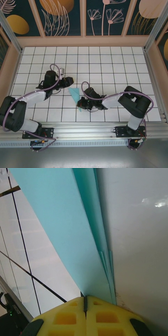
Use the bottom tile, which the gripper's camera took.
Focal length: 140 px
Question: the depth at pixel (77, 281)?
(A) 8.6 inches
(B) 3.7 inches
(C) 5.7 inches
Answer: (B) 3.7 inches

Question: Distance of pixel (142, 217) from the lens?
(A) 2.1 inches
(B) 1.0 inches
Answer: (A) 2.1 inches

Question: Compute the depth of pixel (88, 270) in camera coordinates.
(A) 3.2 inches
(B) 6.0 inches
Answer: (A) 3.2 inches

Question: From the camera's point of view, is pixel (42, 241) or the folded light turquoise paper sheet at (65, 227) farther away?
(A) the folded light turquoise paper sheet at (65, 227)
(B) pixel (42, 241)
Answer: (B) pixel (42, 241)

Question: What's the distance to pixel (10, 252) from the camera position?
(A) 14.2 inches
(B) 35.7 inches
(C) 22.5 inches
(D) 9.0 inches
Answer: (D) 9.0 inches

Question: what is distance of pixel (14, 280) to the camera
(A) 5.6 inches
(B) 10.6 inches
Answer: (B) 10.6 inches

Question: How far away from the viewer does pixel (111, 310) sit?
(A) 9.6 inches
(B) 2.8 inches
(C) 6.4 inches
(D) 4.2 inches
Answer: (B) 2.8 inches

